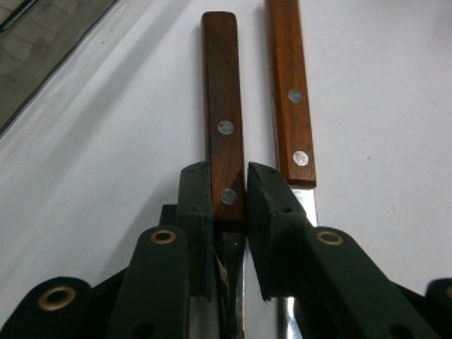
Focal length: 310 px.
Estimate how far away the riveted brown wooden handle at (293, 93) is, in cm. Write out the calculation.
Actual size ~ 1.4 cm
Edges: (273, 95), (307, 92)
Size in pixels = sqrt((307 - 273)**2 + (95 - 92)**2) = 34 px
Depth = focal length * actual size / size in pixels = 310 * 1.4 / 34 = 12.8 cm
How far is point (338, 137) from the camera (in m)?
0.129
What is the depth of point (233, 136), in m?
0.098
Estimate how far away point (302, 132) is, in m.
0.118
